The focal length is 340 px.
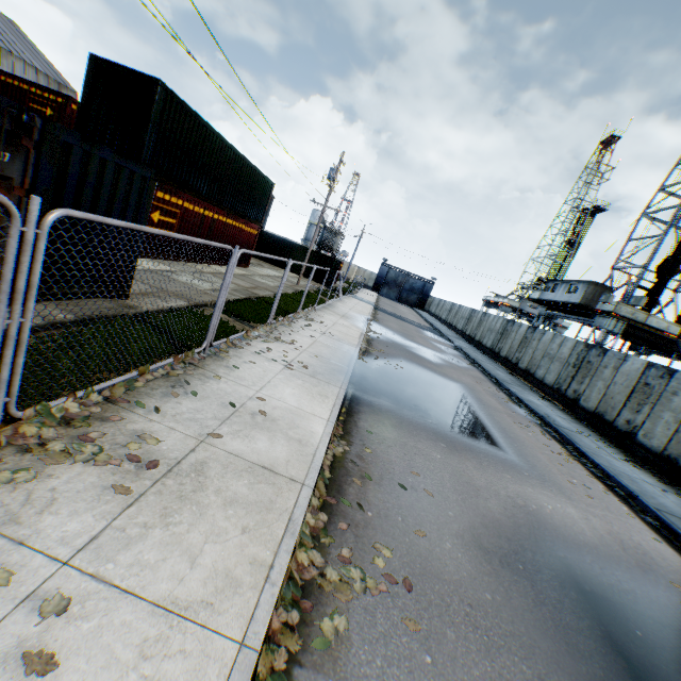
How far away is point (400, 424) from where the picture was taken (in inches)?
301

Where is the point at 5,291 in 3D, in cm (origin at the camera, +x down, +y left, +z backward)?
(-39, 261, -266)

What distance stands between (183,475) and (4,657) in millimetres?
1742

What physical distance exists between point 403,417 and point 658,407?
10.5m

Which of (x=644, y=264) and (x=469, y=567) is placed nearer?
(x=469, y=567)

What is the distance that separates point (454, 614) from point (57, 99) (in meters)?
30.4

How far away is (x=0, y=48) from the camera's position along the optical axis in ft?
126

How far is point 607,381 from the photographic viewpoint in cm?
1485

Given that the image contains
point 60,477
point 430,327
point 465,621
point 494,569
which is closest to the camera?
point 60,477

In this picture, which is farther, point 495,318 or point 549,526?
point 495,318

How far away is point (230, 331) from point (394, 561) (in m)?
6.73

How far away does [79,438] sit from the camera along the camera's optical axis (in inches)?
137

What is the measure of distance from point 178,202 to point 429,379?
41.8 ft

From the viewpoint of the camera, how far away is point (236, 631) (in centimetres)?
236

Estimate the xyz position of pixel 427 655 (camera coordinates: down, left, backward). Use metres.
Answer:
(2.69, -0.74, -2.90)

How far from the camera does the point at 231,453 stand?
4.15m

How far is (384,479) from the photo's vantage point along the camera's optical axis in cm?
526

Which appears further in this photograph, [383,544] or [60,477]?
[383,544]

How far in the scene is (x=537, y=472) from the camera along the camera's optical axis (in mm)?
7918

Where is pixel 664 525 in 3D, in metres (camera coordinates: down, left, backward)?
(4.05, -7.10, -7.46)

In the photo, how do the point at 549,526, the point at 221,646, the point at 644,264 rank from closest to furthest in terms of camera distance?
1. the point at 221,646
2. the point at 549,526
3. the point at 644,264

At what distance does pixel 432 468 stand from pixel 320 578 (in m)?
3.49

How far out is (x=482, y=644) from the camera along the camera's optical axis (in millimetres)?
3201
